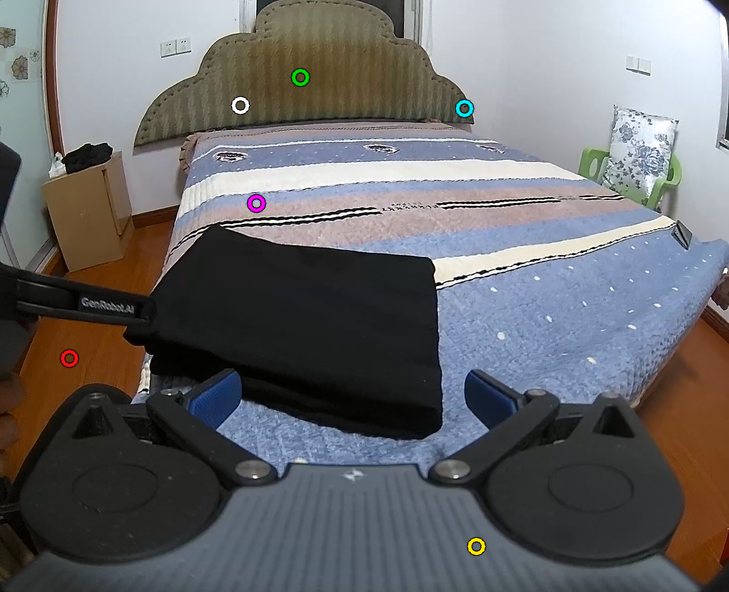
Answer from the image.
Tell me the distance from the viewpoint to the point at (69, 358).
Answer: about 863 mm
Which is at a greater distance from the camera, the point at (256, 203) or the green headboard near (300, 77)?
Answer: the green headboard near (300, 77)
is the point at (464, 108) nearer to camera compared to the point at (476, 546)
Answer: no
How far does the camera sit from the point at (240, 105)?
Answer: about 1590 mm
